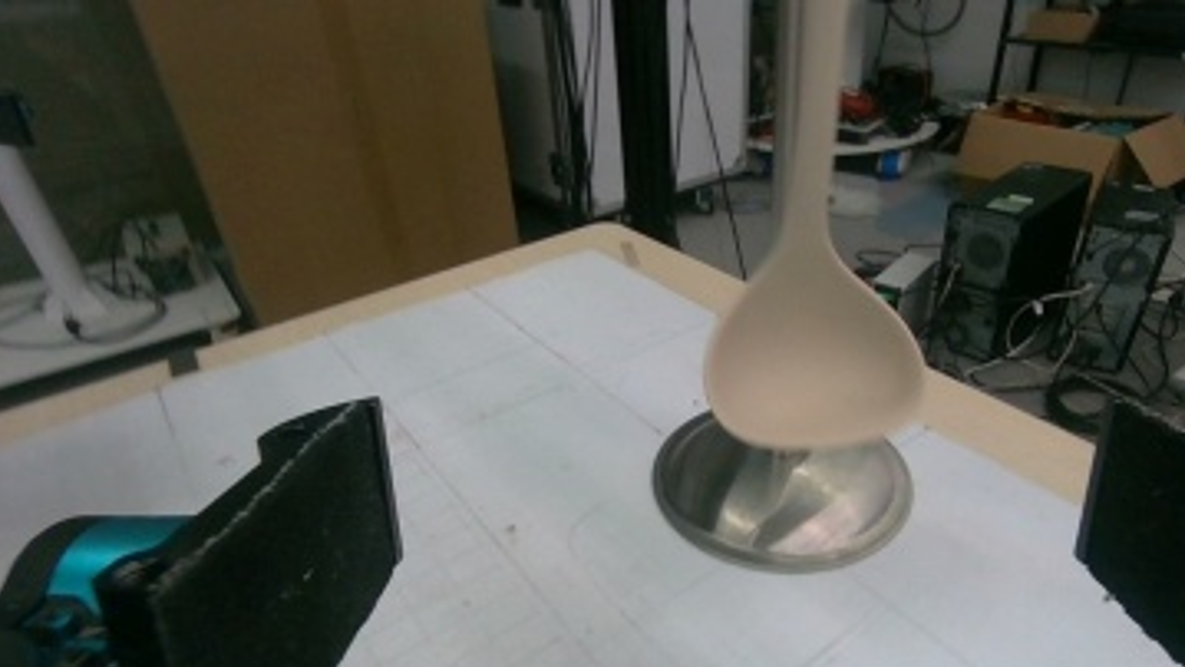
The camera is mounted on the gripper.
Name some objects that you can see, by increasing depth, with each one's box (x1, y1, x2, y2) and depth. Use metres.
1. beige ladle: [706, 0, 924, 449]; 0.264 m
2. round metal stand: [654, 413, 911, 571]; 0.393 m
3. black computer tower: [1056, 182, 1178, 370]; 1.456 m
4. black computer tower: [937, 162, 1093, 360]; 1.519 m
5. brown cardboard panel: [132, 0, 518, 324]; 1.730 m
6. brown cardboard panel: [957, 109, 1119, 192]; 2.438 m
7. brown cardboard panel: [1010, 92, 1168, 122]; 2.578 m
8. white desk: [749, 122, 941, 155]; 2.805 m

